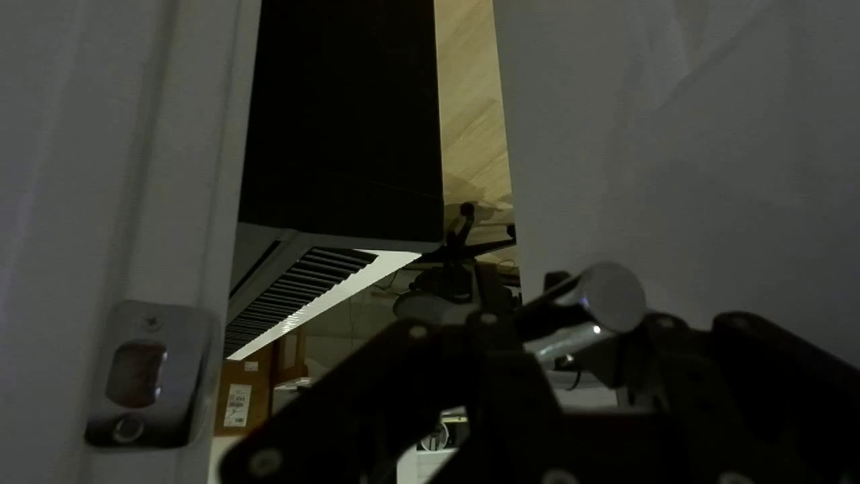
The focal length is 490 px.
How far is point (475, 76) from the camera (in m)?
1.561
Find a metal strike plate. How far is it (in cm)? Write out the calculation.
Pixel: (151, 376)
Edge pixels: (133, 446), (166, 304)
Apparent span = √((166 − 133)² + (446 − 304)²) = 146 px
Actual span ≈ 5.6 cm
Depth = focal length × actual span / apparent span = 490 × 5.6 / 146 = 18.8 cm
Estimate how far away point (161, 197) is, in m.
0.222
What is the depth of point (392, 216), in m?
0.638
